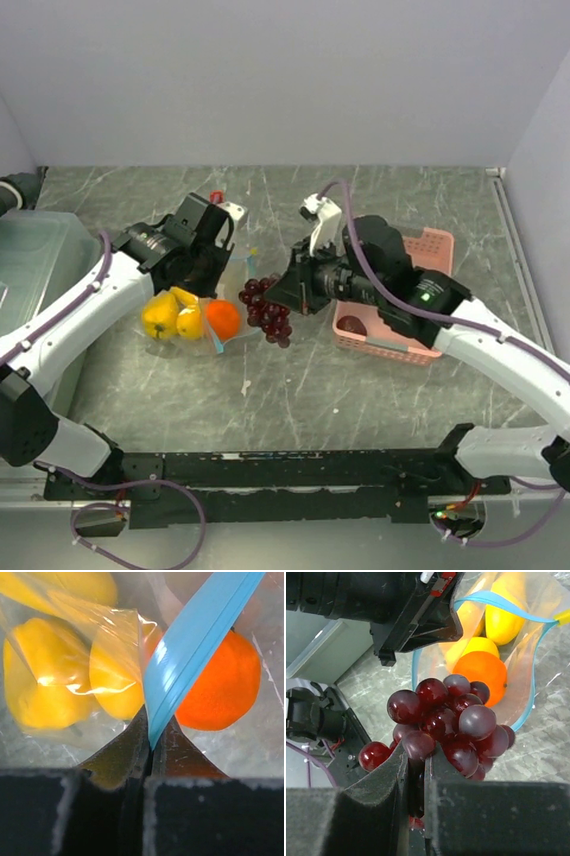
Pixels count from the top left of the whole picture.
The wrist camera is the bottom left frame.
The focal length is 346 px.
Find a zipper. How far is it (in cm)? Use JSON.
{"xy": [218, 602], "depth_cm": 9.6}
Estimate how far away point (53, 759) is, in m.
0.355
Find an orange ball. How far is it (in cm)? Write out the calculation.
Pixel: (222, 686)
Opposite edges: (200, 730), (254, 647)
Size in the image = √((254 − 200)² + (730 − 647)²) = 99 px
Physical size ≈ 6.0 cm
Depth = focal length × physical size ÷ size in the image = 346 × 6.0 ÷ 99 = 21.0 cm
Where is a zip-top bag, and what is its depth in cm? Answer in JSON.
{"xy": [74, 602], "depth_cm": 27.2}
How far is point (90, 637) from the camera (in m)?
0.277
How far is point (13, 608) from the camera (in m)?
0.300
